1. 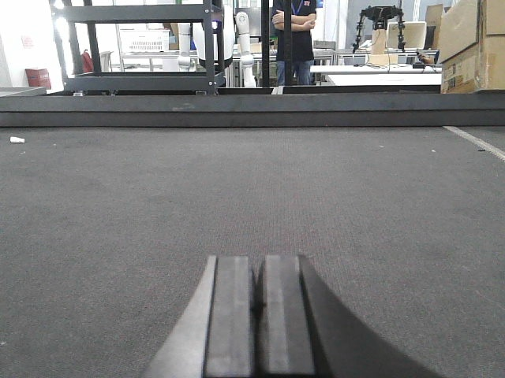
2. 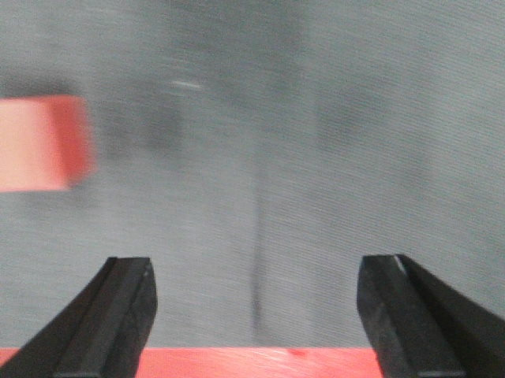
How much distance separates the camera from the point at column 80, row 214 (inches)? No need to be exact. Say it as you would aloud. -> eight inches
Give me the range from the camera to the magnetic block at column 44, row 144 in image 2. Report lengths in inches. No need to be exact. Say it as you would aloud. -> six inches
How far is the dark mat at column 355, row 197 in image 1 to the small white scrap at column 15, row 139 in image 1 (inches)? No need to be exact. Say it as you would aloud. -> thirty-one inches
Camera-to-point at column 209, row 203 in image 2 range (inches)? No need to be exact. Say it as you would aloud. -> eight inches
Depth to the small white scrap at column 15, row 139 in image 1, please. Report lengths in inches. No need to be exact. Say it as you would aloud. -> thirty-six inches
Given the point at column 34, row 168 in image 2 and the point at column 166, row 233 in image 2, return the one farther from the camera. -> the point at column 166, row 233 in image 2
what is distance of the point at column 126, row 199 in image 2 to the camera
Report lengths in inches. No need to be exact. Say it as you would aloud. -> eight inches
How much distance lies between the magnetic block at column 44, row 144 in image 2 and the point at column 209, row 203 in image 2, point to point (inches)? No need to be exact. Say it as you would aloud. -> three inches
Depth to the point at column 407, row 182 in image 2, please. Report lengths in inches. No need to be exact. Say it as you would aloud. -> seven inches
